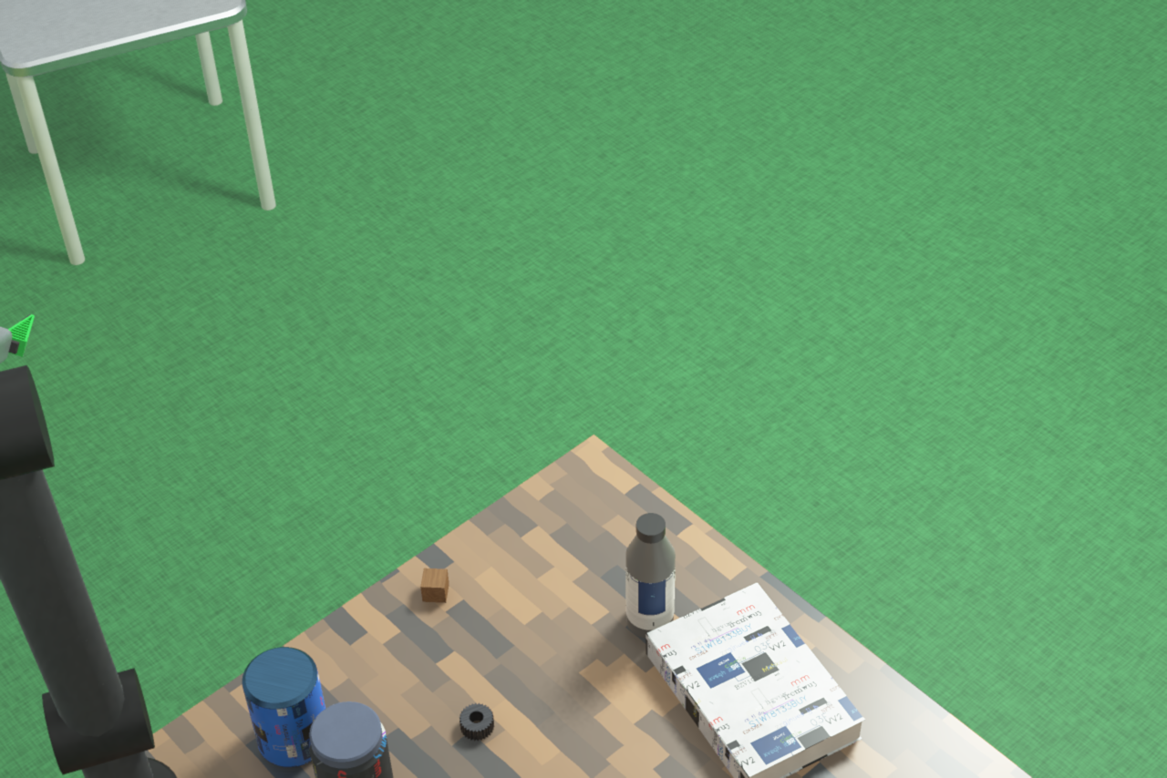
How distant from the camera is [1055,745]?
2.65 meters

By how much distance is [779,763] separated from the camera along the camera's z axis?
178.4cm

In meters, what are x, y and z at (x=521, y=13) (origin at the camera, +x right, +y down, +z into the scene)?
(-0.137, -0.835, 4.016)

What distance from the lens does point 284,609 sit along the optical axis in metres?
2.85

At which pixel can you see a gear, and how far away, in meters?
(477,715), 1.854 meters

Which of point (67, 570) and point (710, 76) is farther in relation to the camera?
point (710, 76)

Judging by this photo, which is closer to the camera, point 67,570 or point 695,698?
point 67,570

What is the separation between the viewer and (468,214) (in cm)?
352.9

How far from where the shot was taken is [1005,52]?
3.87 metres

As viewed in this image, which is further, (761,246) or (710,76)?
(710,76)

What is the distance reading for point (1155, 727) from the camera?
8.747 ft

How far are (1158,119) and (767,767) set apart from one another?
2.35 m

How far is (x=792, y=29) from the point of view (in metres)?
3.95

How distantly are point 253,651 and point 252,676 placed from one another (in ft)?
3.45

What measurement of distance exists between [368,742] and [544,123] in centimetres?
220.2

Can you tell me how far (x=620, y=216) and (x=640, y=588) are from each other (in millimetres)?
1730

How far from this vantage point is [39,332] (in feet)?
10.88

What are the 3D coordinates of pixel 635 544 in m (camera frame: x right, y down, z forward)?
(0.053, 0.159, 1.851)

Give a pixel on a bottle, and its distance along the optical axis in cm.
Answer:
(649, 577), 185.5 cm
